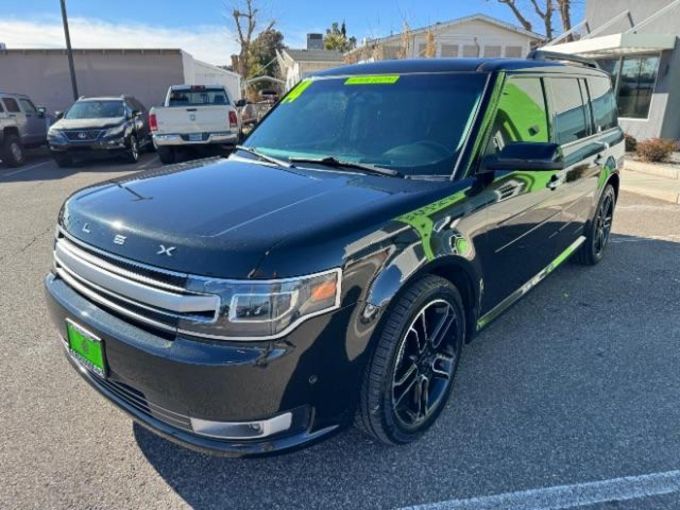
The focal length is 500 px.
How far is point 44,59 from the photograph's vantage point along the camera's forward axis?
2012cm

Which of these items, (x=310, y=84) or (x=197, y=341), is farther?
(x=310, y=84)

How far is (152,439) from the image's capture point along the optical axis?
2.62m

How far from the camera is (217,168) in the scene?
120 inches

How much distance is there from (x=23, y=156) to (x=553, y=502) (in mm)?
16702

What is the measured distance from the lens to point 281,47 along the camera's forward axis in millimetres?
58031

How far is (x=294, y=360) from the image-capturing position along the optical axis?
6.14 ft

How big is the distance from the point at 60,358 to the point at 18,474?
1.16 m

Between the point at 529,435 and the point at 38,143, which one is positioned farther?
the point at 38,143

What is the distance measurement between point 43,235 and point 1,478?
15.9 ft

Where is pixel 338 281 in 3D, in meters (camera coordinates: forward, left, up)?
(1.93, 0.01, -0.10)

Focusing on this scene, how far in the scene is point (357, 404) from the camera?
2221 mm

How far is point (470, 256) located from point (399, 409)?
88cm

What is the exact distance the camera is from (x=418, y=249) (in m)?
2.28

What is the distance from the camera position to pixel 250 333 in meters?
1.83

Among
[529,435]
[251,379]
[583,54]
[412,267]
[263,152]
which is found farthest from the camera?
[583,54]

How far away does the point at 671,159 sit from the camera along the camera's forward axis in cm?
1098

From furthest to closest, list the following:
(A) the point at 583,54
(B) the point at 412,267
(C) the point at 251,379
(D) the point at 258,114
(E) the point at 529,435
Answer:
(D) the point at 258,114, (A) the point at 583,54, (E) the point at 529,435, (B) the point at 412,267, (C) the point at 251,379

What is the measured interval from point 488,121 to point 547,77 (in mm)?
1056

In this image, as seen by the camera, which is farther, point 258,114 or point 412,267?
point 258,114

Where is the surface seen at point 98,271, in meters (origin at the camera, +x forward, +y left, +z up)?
(2.16, 1.04, -0.07)

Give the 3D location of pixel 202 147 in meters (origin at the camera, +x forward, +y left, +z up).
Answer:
(12.27, 3.38, 2.64)

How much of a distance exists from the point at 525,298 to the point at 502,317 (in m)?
0.26
